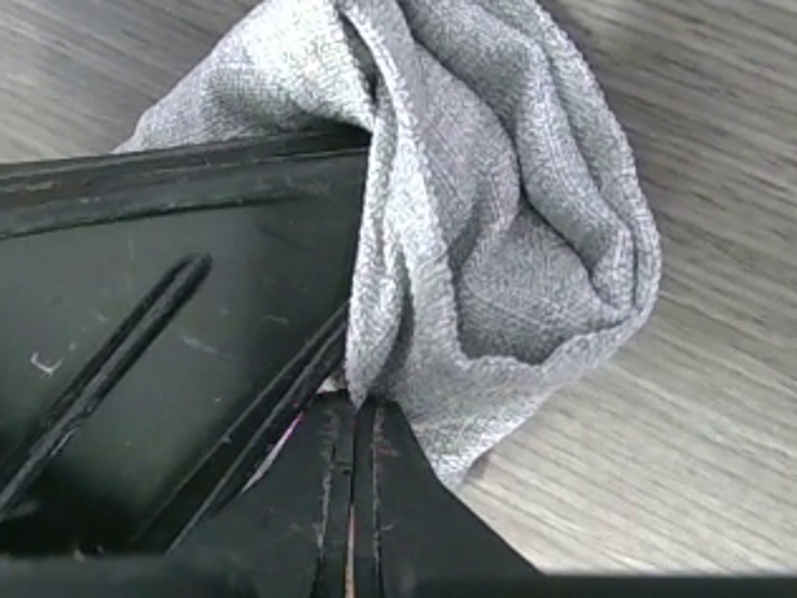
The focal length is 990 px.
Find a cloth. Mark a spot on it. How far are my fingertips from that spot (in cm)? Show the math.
Where the fingertips would meet: at (358, 416), depth ~ 14.9 cm
Cloth: at (505, 278), depth ~ 14.6 cm
Ahead = object depth - fingertip depth = 14.6 - 14.9 = -0.3 cm
Right of the fingertips ~ 2.2 cm
Down from the fingertips ~ -2.1 cm
Straight-line distance = sqrt(ahead**2 + right**2 + down**2) = sqrt((-0.3)**2 + 2.2**2 + (-2.1)**2) = 3.1 cm
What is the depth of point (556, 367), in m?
0.144
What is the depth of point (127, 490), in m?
0.138
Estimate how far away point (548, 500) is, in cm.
18.0
